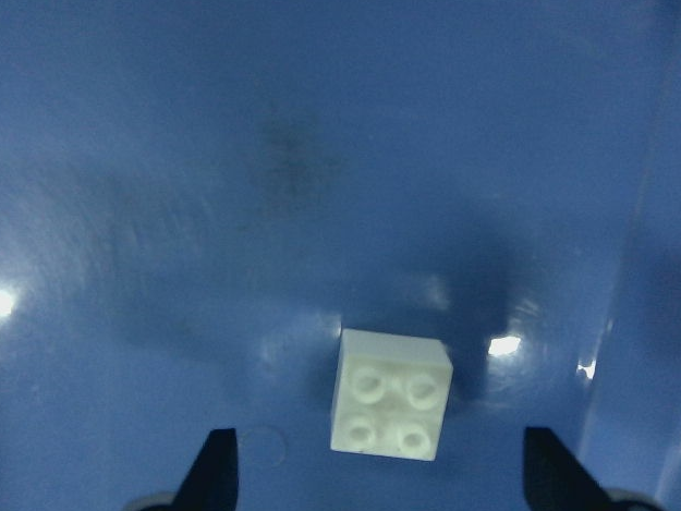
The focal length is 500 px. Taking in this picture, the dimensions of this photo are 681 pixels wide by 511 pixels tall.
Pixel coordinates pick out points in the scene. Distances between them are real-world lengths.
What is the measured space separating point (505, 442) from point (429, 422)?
0.052 m

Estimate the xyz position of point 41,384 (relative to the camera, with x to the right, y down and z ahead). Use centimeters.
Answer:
(-11.2, 4.8, 19.1)

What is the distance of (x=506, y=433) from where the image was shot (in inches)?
7.84

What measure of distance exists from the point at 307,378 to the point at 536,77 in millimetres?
134

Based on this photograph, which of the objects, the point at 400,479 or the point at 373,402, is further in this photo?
the point at 400,479

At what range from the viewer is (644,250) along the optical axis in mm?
177

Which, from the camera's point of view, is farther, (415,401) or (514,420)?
(514,420)

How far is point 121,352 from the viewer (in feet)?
0.617

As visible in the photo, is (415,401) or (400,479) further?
(400,479)

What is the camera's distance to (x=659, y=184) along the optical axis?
171mm

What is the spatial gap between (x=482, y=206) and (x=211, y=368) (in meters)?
0.116

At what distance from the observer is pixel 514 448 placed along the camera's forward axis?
0.201 m

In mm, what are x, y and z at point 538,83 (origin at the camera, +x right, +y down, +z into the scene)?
(66, -57, 167)

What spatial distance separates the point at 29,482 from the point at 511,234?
0.681 feet

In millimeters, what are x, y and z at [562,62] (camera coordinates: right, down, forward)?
(74, -64, 166)

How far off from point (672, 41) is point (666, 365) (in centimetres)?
11.0

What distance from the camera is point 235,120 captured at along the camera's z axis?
17.1 cm

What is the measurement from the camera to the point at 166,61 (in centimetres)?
16.9

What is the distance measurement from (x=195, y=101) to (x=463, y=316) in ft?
0.396

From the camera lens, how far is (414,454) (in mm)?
169

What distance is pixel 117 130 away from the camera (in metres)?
0.173
